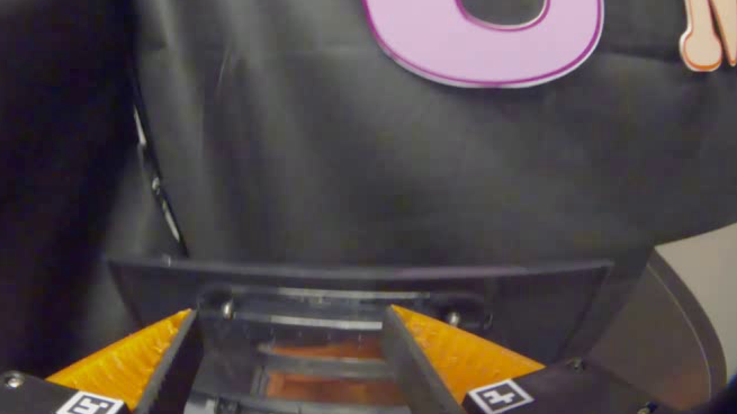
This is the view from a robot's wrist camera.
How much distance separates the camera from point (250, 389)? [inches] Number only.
11.0

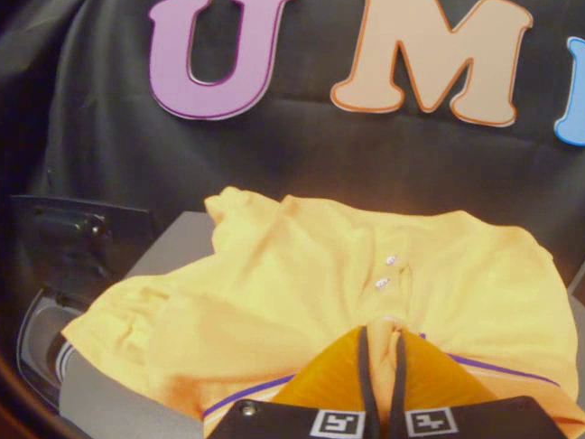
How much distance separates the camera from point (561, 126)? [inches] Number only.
13.5

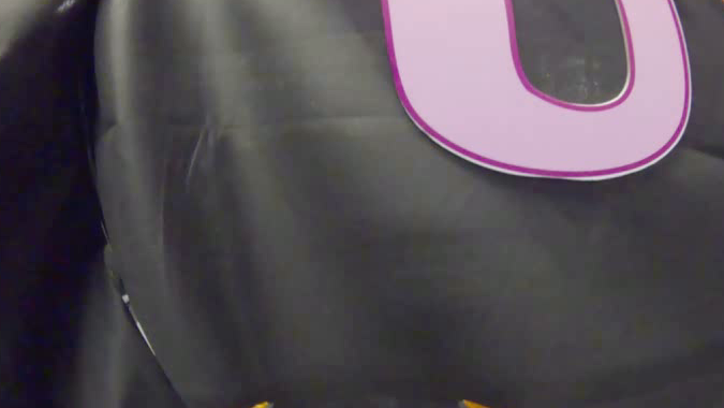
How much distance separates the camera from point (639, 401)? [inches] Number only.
9.8

